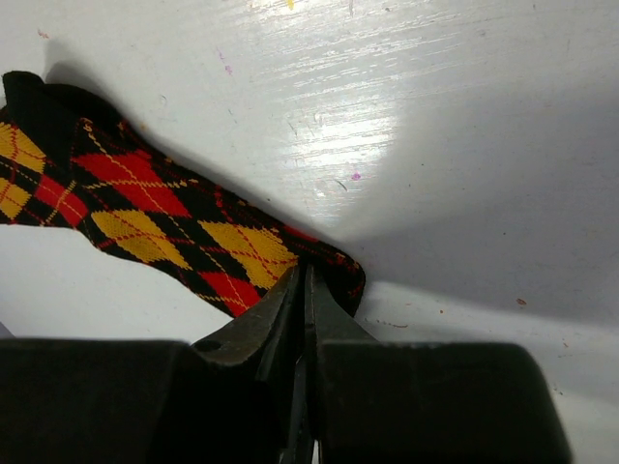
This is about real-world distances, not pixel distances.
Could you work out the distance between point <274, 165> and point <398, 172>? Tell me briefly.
The distance from point <274, 165> to point <398, 172> is 5 centimetres.
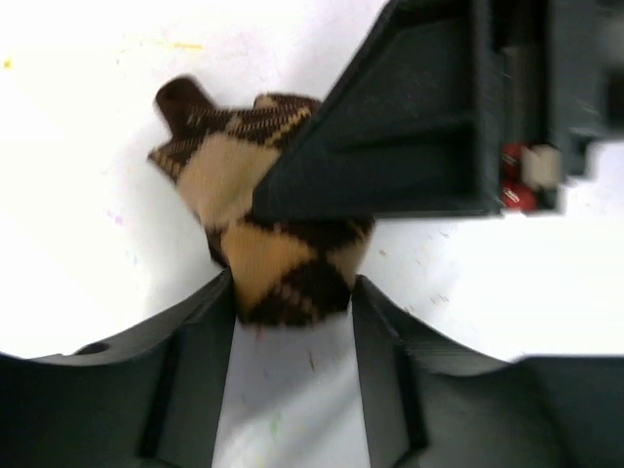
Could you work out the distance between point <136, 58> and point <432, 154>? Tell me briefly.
The distance from point <136, 58> to point <432, 154> is 14 centimetres.
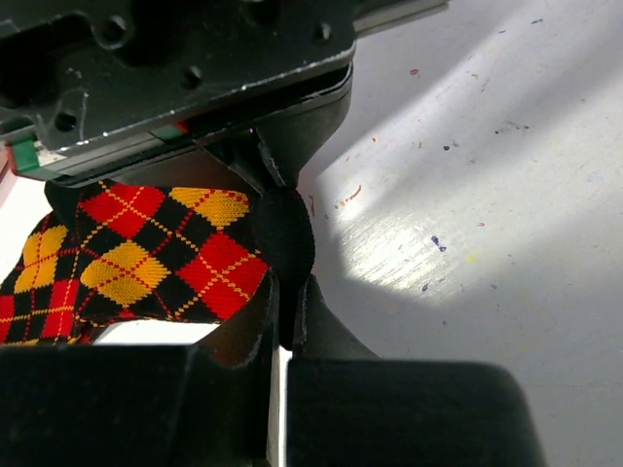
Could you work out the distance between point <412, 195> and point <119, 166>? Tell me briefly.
The distance from point <412, 195> to point <119, 166> is 10 centimetres.
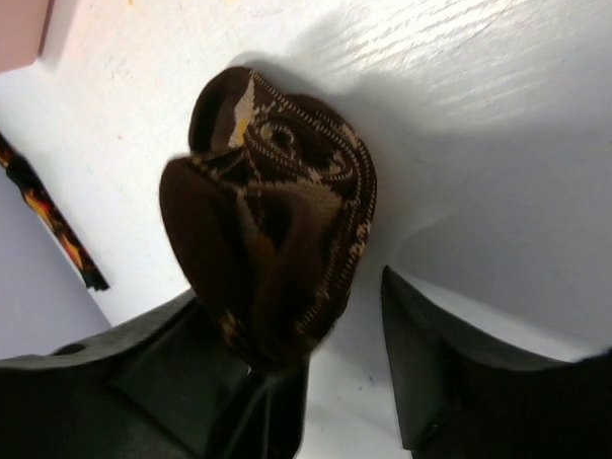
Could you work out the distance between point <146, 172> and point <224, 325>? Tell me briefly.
The distance from point <146, 172> to point <224, 325> is 21 centimetres.
